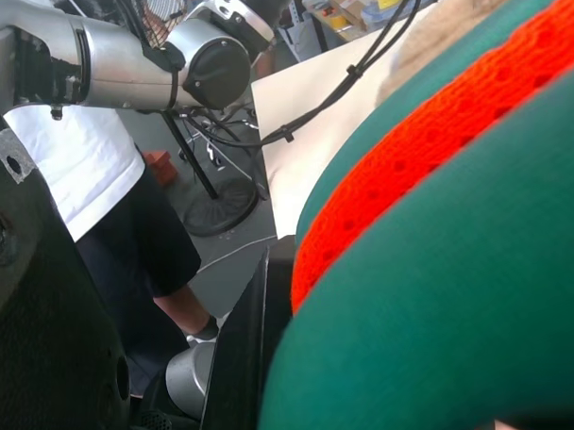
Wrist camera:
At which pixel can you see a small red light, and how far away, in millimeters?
This photo doesn't show any small red light.
